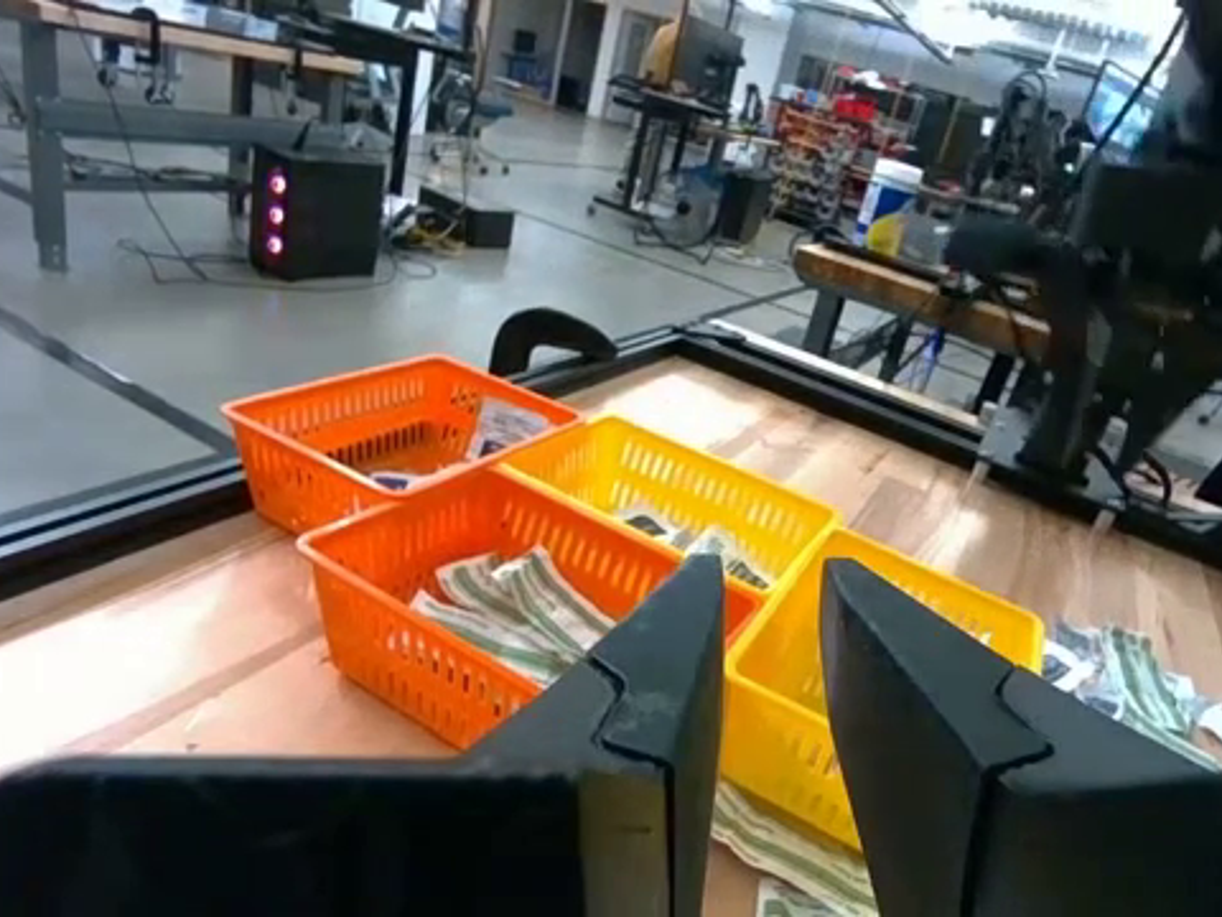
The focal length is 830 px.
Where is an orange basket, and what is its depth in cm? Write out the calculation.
Location: (385, 419)
Edge pixels: (249, 473), (507, 384)
Span in pixels = √((507 − 249)² + (473 − 384)²) = 273 px
True span ≈ 15.2 cm
Depth = focal length × true span ÷ span in pixels = 830 × 15.2 ÷ 273 = 46.2 cm
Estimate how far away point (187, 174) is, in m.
2.966
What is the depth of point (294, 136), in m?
2.829
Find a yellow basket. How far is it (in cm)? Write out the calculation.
Location: (607, 462)
Edge pixels: (659, 514), (688, 446)
Span in pixels = √((688 − 659)² + (514 − 446)²) = 74 px
True span ≈ 4.5 cm
Depth = focal length × true span ÷ span in pixels = 830 × 4.5 ÷ 74 = 50.5 cm
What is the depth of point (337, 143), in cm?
293.8
